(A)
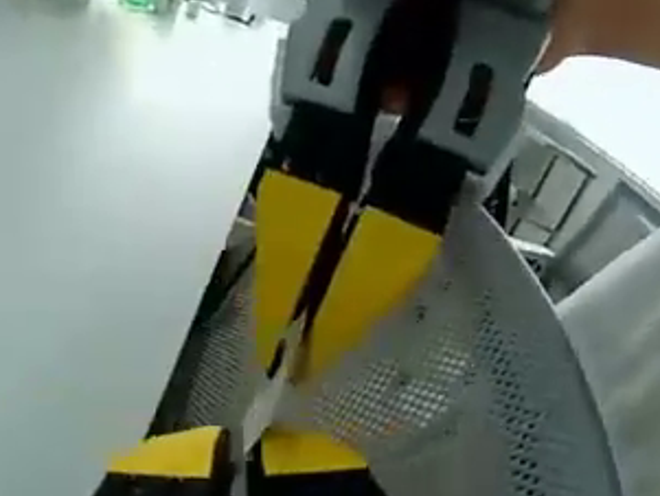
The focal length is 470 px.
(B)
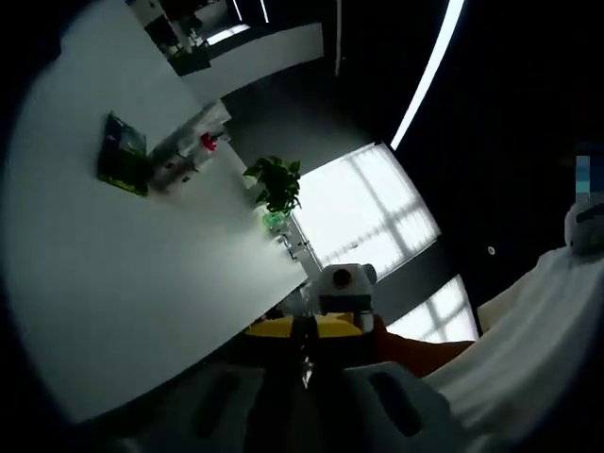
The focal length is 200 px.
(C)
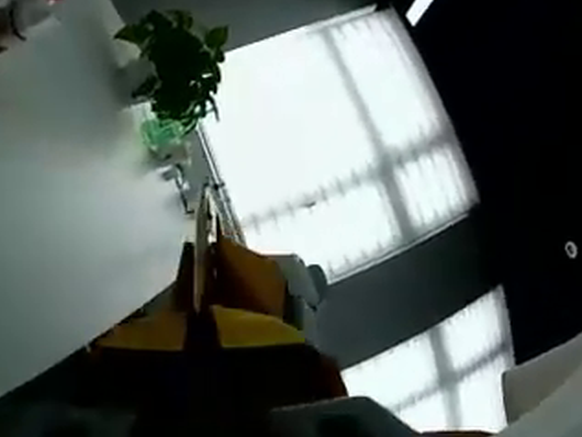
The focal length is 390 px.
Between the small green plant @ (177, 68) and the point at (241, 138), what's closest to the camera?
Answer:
small green plant @ (177, 68)
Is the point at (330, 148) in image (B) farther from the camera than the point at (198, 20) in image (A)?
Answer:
Yes.
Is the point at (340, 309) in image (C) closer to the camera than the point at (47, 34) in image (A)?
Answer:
No.
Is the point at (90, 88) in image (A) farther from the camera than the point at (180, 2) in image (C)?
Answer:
No.
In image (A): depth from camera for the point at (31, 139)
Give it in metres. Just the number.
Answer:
0.359
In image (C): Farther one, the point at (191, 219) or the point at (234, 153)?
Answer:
point at (234, 153)
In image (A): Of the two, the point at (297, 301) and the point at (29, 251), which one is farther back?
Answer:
point at (29, 251)
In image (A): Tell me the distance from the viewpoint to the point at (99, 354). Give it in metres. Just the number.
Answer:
0.232
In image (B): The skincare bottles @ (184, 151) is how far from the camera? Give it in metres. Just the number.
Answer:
0.277
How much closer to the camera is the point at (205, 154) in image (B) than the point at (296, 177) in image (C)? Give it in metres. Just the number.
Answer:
2.322
